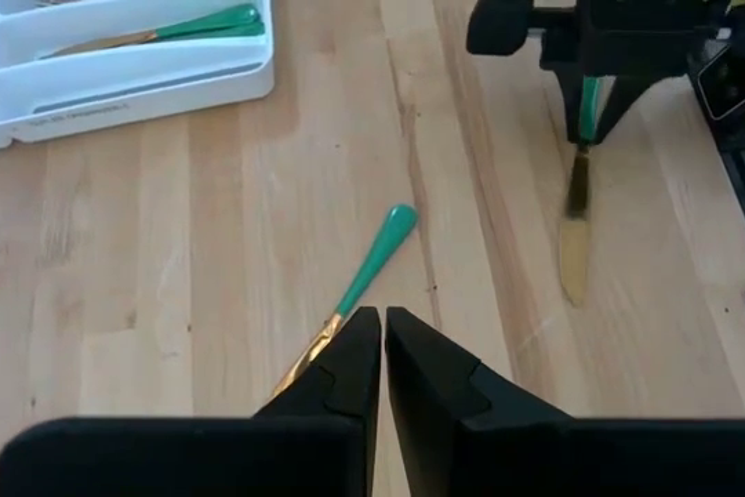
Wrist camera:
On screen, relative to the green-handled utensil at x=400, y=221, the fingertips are lower.
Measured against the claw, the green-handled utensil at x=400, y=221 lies right.
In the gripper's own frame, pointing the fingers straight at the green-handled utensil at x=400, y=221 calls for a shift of 33 mm to the right and 41 mm down.
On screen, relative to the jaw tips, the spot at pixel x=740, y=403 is lower.
